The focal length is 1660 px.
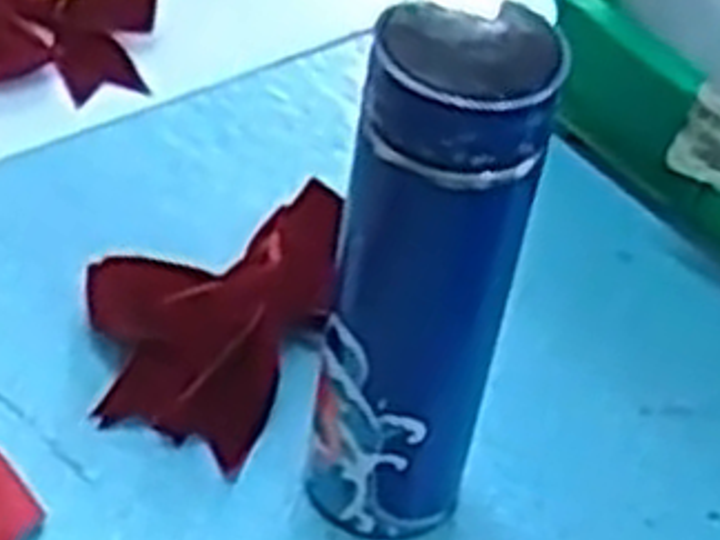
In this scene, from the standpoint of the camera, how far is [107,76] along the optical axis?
84.6 cm

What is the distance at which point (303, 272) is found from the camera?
28.55 inches

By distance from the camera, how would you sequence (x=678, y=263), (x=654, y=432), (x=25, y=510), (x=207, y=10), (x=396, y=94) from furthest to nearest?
1. (x=207, y=10)
2. (x=678, y=263)
3. (x=654, y=432)
4. (x=25, y=510)
5. (x=396, y=94)

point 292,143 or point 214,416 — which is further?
point 292,143

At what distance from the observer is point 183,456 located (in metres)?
0.679

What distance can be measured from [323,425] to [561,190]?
0.233m

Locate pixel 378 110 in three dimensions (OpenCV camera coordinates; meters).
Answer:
(0.006, -0.051, 0.532)

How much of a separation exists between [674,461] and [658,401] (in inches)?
1.29

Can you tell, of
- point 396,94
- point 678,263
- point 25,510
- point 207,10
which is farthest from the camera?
point 207,10

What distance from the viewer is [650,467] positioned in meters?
0.704

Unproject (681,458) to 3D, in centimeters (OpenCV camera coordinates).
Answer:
(13.6, 8.0, 71.2)

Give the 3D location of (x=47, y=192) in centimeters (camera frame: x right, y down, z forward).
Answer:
(-15.0, -3.7, 79.2)

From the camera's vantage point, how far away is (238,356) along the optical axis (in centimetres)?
68.9

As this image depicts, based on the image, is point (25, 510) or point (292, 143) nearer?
point (25, 510)

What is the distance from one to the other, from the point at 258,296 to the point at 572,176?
0.194 metres

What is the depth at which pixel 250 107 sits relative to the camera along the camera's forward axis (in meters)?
0.840

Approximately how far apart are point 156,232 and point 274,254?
0.253 ft

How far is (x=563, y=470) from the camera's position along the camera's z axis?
0.700 metres

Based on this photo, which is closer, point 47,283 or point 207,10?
point 47,283

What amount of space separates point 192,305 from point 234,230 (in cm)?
7.8

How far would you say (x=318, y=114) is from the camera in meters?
0.843

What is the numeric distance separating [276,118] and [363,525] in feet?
0.841

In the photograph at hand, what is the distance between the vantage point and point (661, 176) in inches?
31.26
